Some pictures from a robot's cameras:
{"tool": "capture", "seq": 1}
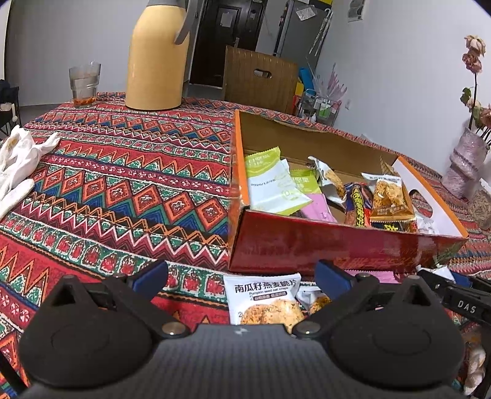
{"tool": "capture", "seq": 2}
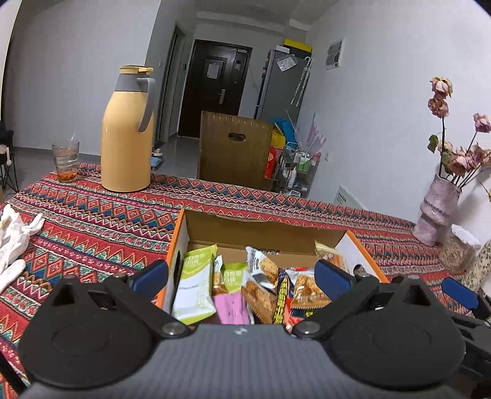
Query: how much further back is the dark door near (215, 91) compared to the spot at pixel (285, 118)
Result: 1.418 m.
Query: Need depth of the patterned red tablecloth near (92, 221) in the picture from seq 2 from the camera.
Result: 0.389 m.
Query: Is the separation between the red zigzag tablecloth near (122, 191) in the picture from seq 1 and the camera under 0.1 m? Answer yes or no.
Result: No.
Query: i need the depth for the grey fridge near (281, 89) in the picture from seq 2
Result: 2.715 m.
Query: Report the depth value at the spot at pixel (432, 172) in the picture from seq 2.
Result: 0.747 m.
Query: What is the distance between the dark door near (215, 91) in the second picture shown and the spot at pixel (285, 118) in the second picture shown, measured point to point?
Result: 2.157 m.
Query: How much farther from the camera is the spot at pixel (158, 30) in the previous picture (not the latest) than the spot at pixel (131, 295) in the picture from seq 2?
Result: 0.264 m.
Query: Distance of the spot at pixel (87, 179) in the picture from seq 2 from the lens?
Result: 0.538 m.
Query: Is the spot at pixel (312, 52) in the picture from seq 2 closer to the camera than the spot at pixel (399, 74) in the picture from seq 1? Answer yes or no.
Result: No.
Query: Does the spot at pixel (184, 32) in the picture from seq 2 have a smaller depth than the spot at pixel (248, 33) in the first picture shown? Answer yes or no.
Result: Yes.
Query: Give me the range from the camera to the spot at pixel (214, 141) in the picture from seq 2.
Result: 1.116 m.
